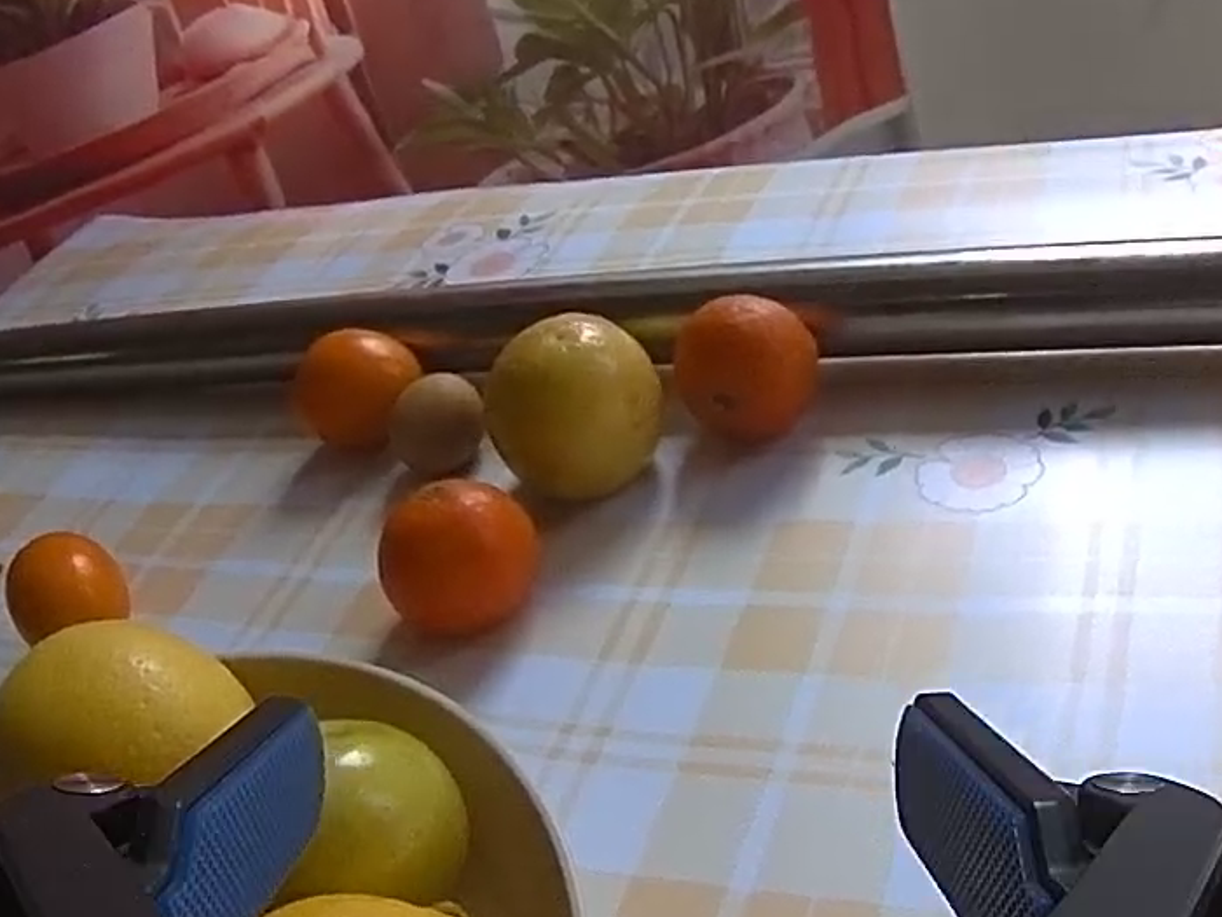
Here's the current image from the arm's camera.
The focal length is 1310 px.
Which one is closer to the lens, the bowl near (x=519, y=889) or the orange near (x=461, y=551), in this image?
the bowl
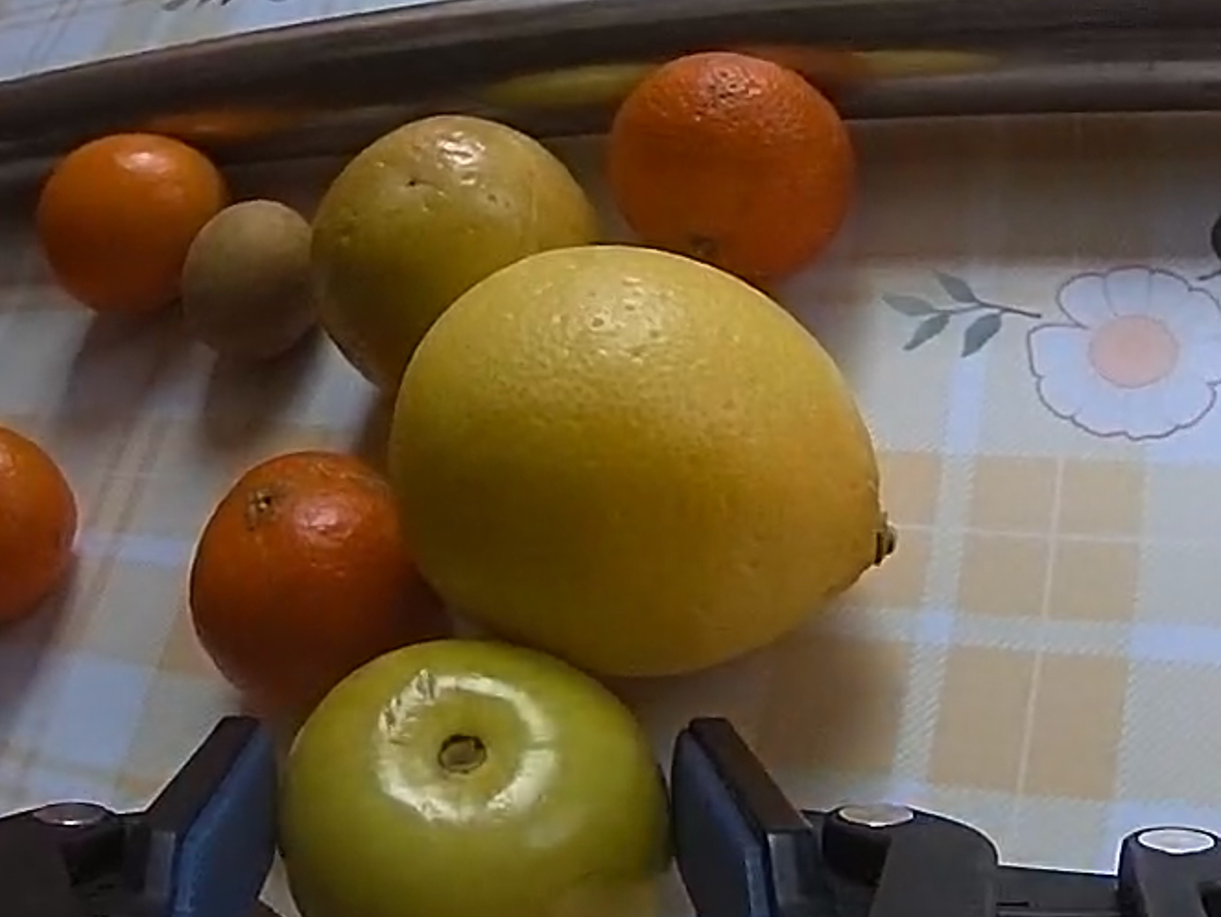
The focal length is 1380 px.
Which one is closer to the lens, the big lemon near (x=635, y=469) or the green apple near (x=471, y=803), in this image?
the green apple
